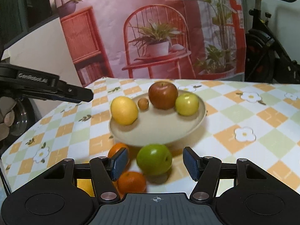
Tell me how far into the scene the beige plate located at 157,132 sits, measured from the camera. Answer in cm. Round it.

29

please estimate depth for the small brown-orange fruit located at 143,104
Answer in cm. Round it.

36

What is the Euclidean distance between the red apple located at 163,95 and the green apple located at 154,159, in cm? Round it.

16

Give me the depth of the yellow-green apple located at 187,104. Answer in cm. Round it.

29

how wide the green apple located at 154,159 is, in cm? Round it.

5

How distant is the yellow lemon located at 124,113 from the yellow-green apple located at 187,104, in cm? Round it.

12

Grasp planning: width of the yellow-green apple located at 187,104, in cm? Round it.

5

